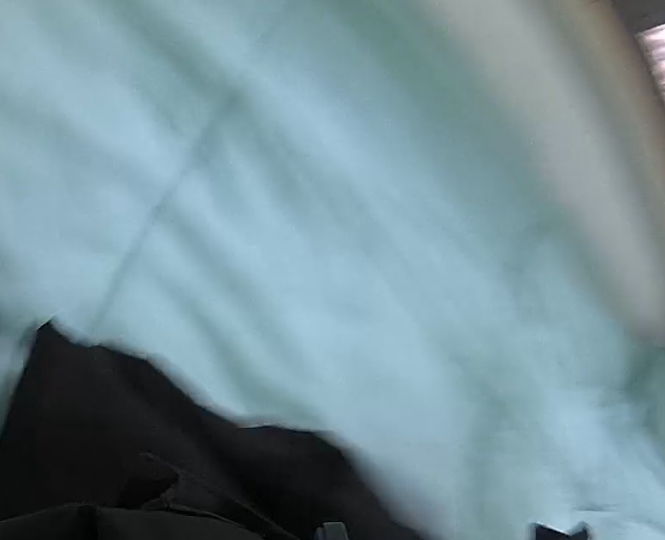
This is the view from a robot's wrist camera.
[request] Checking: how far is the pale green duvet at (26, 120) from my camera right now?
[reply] About 22.0 cm.
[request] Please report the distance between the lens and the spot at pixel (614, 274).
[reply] 77.1 cm.
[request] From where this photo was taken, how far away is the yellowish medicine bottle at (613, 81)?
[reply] No yellowish medicine bottle in view, so I can't say.
